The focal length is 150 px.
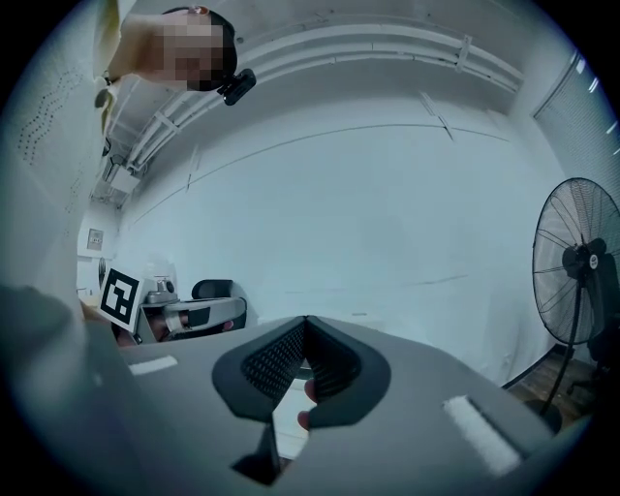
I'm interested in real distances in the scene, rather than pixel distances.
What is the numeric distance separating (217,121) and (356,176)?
1.931m

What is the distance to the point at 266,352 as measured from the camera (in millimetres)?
61

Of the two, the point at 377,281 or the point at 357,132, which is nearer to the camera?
the point at 377,281

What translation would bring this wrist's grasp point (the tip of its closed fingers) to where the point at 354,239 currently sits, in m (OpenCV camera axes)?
(0.247, -0.080, 0.659)

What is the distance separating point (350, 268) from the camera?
750 millimetres

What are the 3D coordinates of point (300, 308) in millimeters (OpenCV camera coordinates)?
(-49, 359, 784)

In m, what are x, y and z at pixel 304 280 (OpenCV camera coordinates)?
(-0.027, 0.199, 0.802)

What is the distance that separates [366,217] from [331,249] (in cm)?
26.1

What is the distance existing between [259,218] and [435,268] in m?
1.089

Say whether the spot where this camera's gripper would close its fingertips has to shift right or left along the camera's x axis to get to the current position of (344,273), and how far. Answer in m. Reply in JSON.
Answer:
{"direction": "right", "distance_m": 0.192}

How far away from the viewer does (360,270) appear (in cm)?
73.5

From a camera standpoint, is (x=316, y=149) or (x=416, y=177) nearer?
(x=416, y=177)

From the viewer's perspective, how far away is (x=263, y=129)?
3.524ft

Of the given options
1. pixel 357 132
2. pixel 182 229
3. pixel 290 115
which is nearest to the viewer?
pixel 357 132

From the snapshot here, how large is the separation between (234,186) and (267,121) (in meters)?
0.704

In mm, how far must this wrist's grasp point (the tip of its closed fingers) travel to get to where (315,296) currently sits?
708

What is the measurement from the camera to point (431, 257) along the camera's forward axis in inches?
25.38

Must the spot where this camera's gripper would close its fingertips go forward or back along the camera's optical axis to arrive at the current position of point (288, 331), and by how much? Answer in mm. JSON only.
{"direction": "back", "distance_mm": 26}

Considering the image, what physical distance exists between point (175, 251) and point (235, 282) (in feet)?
2.921

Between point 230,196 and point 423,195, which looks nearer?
point 423,195

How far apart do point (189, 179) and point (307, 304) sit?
174.6cm

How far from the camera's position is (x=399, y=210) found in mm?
721

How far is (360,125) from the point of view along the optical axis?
849mm

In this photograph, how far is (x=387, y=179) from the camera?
0.758 m

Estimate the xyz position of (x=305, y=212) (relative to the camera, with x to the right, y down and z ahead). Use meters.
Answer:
(-0.023, -0.192, 0.856)

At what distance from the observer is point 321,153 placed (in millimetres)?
889

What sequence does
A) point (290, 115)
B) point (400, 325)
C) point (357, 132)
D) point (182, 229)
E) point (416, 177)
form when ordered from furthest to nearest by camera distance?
point (182, 229), point (290, 115), point (357, 132), point (416, 177), point (400, 325)
